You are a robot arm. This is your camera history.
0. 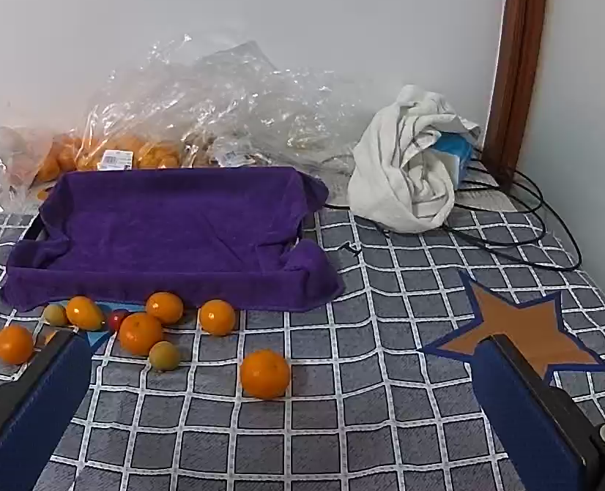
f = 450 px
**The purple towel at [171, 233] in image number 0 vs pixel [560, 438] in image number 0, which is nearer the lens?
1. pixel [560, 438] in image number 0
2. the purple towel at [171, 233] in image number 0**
1

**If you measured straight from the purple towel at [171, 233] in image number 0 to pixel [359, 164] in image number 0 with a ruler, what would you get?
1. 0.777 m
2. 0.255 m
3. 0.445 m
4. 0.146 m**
2

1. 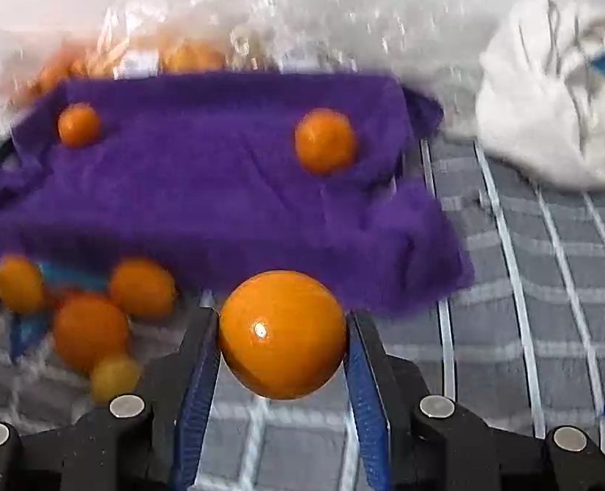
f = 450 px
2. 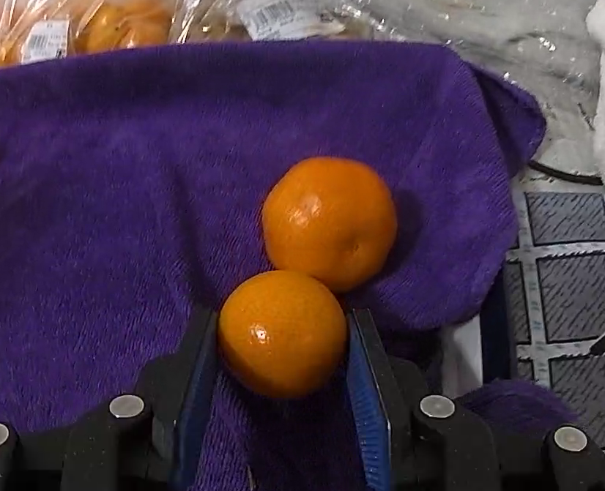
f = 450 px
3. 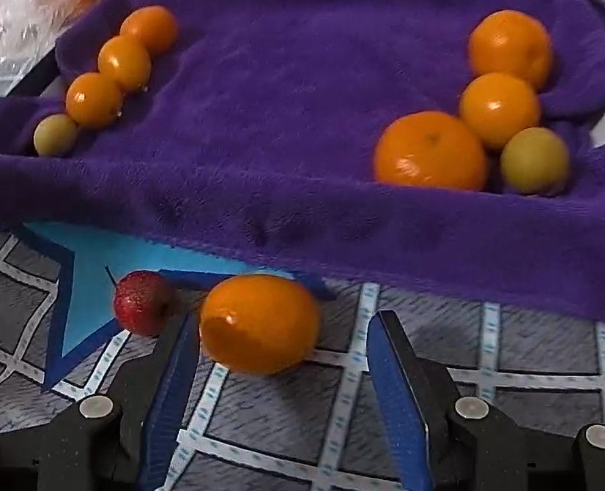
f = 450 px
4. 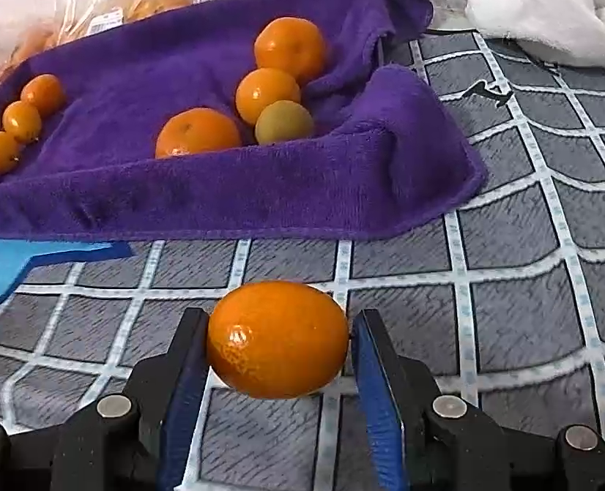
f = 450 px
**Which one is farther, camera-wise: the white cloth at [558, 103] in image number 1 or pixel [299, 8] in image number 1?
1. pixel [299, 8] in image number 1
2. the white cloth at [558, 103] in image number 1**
1

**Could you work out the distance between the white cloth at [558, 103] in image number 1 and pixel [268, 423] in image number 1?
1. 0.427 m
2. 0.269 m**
2

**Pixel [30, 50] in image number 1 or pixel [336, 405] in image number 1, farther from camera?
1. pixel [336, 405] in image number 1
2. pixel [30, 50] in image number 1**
2

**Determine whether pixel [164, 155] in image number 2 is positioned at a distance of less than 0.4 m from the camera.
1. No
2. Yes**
2

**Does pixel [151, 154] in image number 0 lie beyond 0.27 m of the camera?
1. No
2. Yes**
2

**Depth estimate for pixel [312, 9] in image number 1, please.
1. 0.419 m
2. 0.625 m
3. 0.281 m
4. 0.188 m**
1

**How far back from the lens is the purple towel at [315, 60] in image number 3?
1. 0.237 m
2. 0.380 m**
1

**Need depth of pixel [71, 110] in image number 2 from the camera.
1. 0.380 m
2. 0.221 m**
2

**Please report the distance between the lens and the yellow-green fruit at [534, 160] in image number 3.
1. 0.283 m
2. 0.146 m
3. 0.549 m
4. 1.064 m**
2

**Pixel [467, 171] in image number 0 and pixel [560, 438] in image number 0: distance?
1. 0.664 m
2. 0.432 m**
1

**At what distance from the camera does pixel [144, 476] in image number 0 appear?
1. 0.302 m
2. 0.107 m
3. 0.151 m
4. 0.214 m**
1

